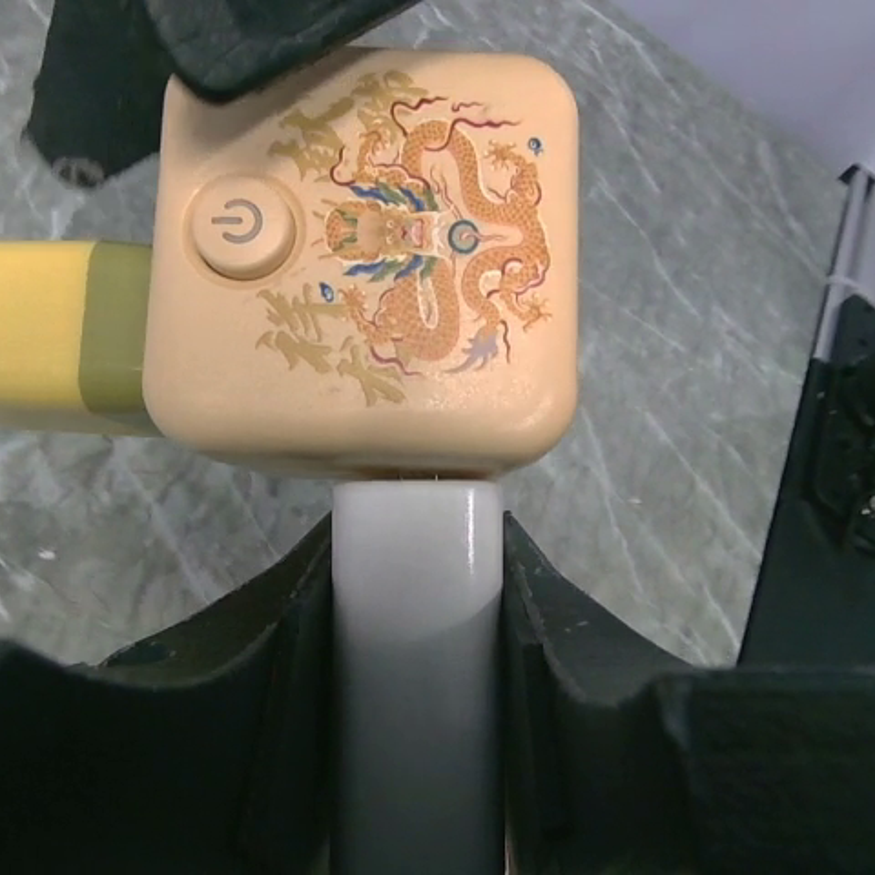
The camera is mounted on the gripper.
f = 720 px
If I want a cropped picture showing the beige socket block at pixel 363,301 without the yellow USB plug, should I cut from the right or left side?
Left.
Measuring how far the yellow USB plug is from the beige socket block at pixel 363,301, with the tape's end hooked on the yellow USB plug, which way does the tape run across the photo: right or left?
Right.
